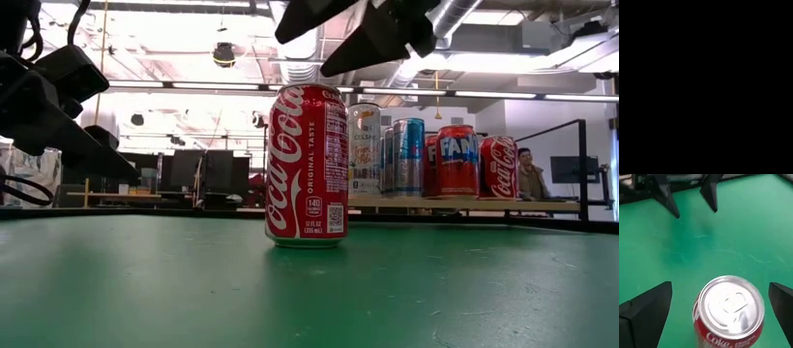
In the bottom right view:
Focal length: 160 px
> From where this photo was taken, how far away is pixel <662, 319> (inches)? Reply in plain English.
The distance from the camera to pixel <662, 319> is 3.5 inches.
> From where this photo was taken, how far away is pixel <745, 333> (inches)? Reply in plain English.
The distance from the camera to pixel <745, 333> is 4.1 inches.
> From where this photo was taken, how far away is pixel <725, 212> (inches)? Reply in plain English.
The distance from the camera to pixel <725, 212> is 16.5 inches.
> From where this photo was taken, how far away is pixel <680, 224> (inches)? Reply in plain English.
The distance from the camera to pixel <680, 224> is 15.0 inches.
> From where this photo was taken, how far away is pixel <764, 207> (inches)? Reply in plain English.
The distance from the camera to pixel <764, 207> is 17.3 inches.
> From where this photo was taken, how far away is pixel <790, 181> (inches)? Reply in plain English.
The distance from the camera to pixel <790, 181> is 21.0 inches.
